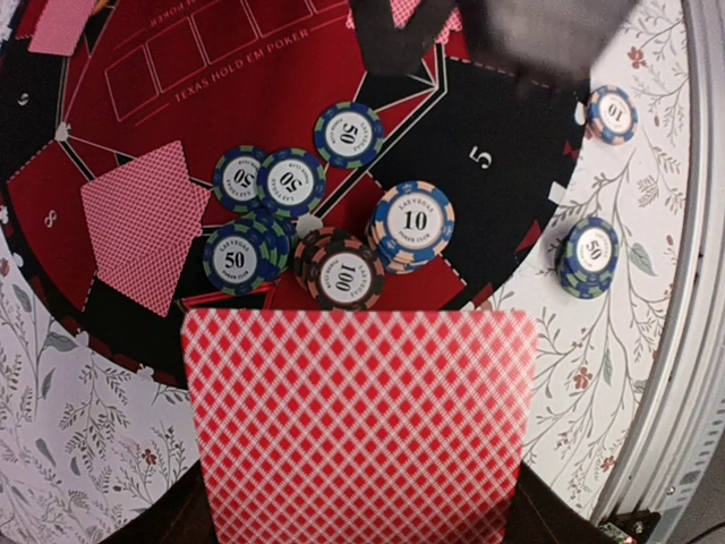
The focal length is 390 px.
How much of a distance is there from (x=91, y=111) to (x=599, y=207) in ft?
1.161

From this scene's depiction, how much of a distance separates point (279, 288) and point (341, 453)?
166 mm

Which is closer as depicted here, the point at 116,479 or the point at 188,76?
the point at 188,76

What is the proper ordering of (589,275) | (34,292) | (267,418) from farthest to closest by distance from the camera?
(34,292) → (589,275) → (267,418)

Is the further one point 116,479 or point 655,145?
point 116,479

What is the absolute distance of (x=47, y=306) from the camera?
23.0cm

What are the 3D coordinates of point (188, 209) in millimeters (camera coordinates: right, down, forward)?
(-105, -35, 220)

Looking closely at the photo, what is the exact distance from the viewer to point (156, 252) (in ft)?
0.732

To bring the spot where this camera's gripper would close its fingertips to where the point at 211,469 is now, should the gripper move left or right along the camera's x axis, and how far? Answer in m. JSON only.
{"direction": "left", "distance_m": 0.029}

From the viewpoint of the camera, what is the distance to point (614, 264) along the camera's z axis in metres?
0.202

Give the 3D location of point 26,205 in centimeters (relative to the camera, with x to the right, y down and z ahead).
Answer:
(-25.9, -4.7, 22.1)

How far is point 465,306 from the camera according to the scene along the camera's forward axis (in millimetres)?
224

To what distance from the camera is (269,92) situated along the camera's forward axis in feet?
0.693

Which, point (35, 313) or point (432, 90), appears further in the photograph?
point (35, 313)

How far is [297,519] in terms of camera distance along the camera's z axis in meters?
0.066

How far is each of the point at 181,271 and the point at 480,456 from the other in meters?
0.211

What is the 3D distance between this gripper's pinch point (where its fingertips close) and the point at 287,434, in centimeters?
3.9

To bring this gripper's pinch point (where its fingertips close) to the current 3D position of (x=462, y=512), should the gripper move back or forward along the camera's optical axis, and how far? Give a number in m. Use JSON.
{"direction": "back", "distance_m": 0.028}

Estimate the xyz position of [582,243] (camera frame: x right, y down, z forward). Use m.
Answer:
(0.131, -0.014, 0.201)

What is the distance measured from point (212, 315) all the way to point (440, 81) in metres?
0.202

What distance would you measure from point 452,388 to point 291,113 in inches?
7.63

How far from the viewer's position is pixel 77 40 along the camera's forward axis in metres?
0.202

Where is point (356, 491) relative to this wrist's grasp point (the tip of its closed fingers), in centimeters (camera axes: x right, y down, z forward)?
(-0.1, -0.9, -2.9)

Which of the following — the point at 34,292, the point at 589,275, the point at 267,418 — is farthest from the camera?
the point at 34,292

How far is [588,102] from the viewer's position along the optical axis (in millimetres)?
204

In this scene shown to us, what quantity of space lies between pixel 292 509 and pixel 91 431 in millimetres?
286

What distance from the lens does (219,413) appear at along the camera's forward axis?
0.064 metres
